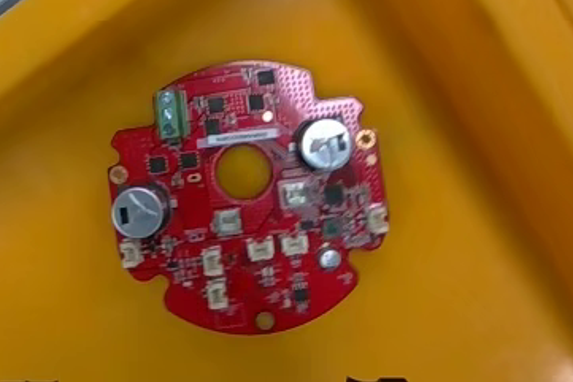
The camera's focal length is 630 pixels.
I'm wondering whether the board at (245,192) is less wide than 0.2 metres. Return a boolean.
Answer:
true
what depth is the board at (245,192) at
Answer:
0.213 metres
